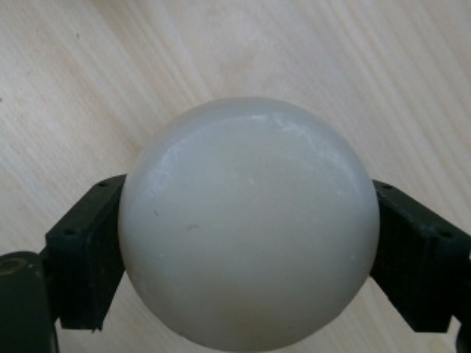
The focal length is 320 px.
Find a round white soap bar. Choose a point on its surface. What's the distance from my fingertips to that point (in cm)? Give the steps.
Where the fingertips would meet: at (238, 194), depth ≈ 11.2 cm
Round white soap bar: at (249, 216), depth ≈ 6.5 cm
Forward = object depth - fingertip depth = 6.5 - 11.2 = -4.7 cm
Right of the fingertips ≈ -0.1 cm
Down from the fingertips ≈ 0.2 cm
Straight-line distance = √(forward² + right² + down²) = √((-4.7)² + (-0.1)² + 0.2²) = 4.7 cm
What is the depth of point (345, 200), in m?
0.068
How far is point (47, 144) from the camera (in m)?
0.140
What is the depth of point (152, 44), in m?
0.141
